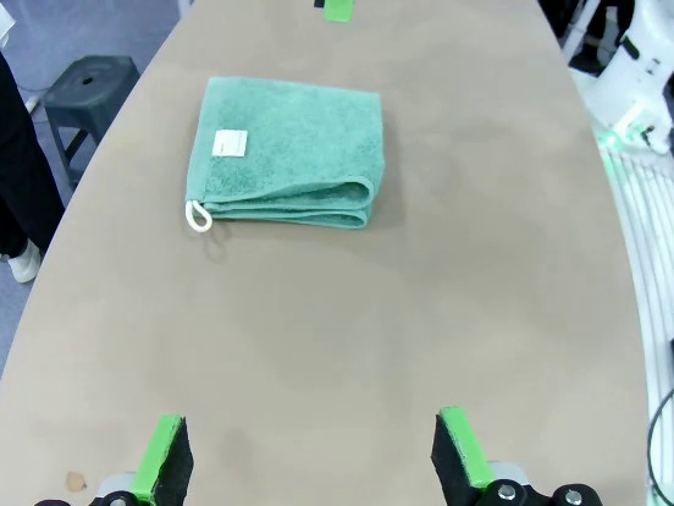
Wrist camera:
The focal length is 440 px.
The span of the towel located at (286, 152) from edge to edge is 183 millimeters.
